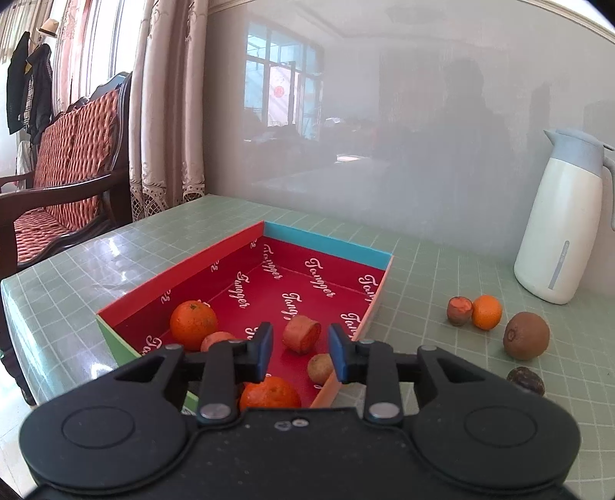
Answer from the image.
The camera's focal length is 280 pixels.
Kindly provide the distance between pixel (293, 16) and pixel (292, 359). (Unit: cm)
66.6cm
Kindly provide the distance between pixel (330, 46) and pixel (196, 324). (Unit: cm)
56.2cm
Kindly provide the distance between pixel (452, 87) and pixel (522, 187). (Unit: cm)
21.6cm
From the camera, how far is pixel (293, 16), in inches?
18.2in
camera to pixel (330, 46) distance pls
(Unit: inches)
18.1in
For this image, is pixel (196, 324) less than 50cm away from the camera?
Yes
